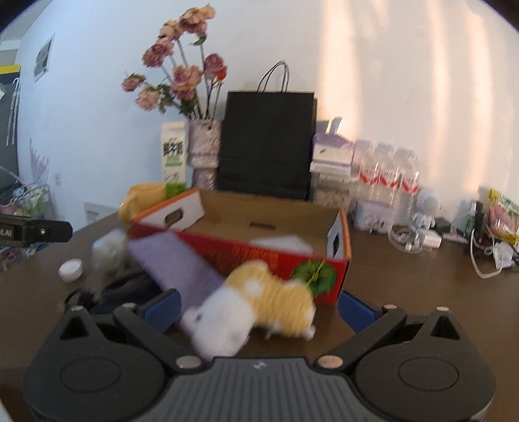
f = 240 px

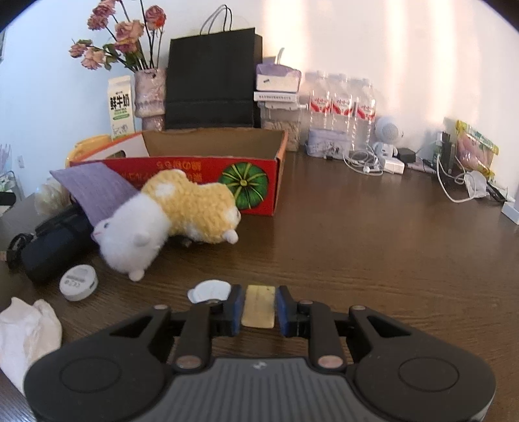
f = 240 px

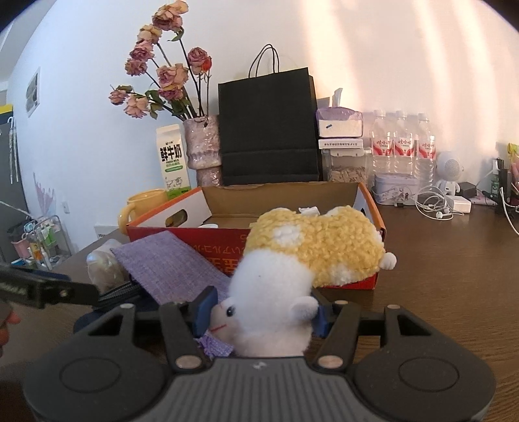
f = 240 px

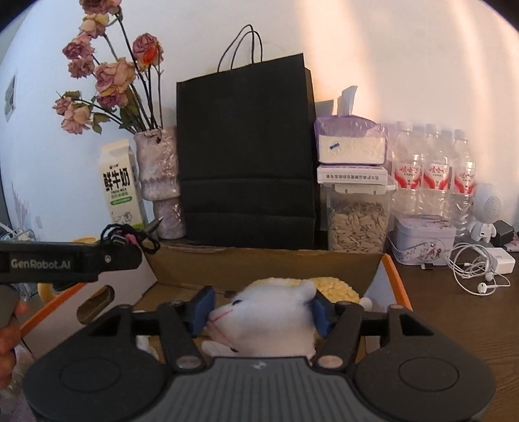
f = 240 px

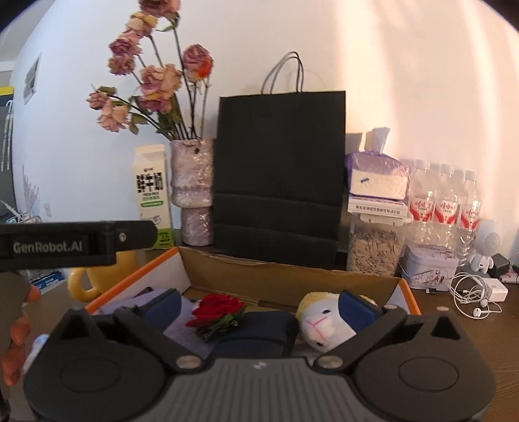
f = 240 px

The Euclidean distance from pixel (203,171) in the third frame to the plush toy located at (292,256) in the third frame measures 23.6 inches.
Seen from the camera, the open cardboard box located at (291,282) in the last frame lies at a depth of 12.6 inches.
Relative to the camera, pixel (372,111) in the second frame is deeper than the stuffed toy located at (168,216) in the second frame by 13.4 inches.
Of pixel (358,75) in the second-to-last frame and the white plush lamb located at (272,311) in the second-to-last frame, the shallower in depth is the white plush lamb located at (272,311) in the second-to-last frame.
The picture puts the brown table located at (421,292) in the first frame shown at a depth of 13.3 inches.
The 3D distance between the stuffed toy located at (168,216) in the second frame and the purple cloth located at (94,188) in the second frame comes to 4.2 inches.
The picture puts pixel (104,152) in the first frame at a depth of 38.1 inches.
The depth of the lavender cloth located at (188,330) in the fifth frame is 9.1 inches.
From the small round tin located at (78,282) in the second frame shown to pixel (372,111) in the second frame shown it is 28.0 inches.
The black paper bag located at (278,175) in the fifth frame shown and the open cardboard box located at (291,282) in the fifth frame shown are 8.0 inches apart.
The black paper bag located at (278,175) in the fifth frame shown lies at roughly 16.9 inches from the camera.
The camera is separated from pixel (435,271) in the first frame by 15.8 inches.
